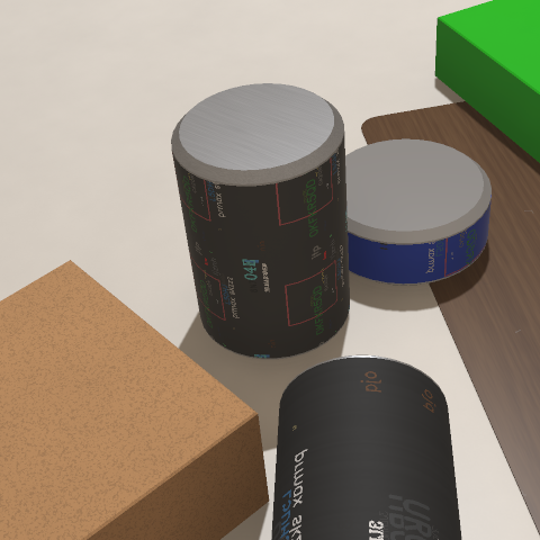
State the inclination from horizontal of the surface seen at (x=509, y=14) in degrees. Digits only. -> 0
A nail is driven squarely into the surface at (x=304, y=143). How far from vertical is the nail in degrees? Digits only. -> 0
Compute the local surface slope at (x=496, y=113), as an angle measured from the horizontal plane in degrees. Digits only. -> 90
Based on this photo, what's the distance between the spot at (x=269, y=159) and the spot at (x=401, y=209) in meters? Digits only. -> 0.109
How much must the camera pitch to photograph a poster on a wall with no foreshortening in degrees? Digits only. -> 41
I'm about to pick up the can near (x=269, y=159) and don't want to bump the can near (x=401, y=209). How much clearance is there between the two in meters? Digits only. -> 0.005
